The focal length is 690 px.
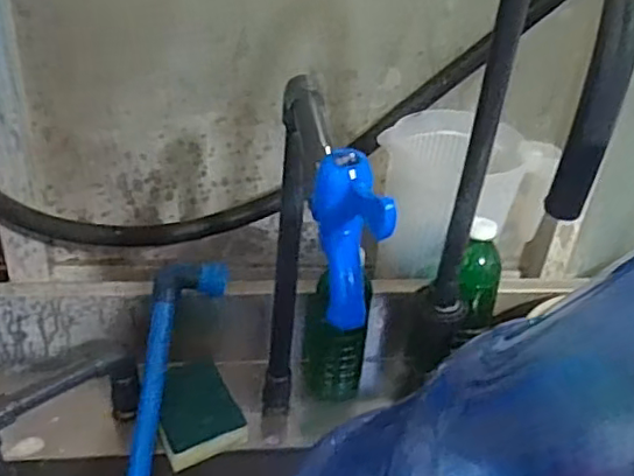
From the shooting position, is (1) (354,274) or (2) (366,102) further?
(2) (366,102)

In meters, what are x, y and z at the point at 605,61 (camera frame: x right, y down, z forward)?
(0.136, -0.083, 0.319)

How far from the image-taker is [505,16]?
0.49 metres

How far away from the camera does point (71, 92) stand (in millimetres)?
738

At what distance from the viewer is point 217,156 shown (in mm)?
792

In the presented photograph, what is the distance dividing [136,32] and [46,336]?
326mm

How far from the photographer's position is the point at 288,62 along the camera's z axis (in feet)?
2.40

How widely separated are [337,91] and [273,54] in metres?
0.08

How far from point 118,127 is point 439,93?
0.35 metres

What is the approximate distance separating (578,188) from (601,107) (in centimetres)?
4.5

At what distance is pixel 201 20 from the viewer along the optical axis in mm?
692

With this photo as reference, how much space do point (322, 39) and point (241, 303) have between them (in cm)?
31.2

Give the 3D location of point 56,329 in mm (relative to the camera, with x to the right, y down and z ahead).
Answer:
(-269, 95, 728)

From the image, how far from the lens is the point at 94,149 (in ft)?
2.55

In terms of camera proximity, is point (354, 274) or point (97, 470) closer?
point (354, 274)

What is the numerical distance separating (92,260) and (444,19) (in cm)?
50.2

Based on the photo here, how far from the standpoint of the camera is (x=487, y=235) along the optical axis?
674 mm

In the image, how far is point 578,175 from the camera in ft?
1.14

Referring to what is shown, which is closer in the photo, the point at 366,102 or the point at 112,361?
the point at 112,361

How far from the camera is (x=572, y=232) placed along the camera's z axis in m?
0.82

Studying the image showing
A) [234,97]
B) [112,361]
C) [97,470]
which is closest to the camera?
[112,361]

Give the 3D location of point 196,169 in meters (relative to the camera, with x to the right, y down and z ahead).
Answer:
(-0.138, -0.078, 0.798)

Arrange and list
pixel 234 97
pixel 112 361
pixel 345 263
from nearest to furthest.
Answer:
pixel 345 263
pixel 112 361
pixel 234 97
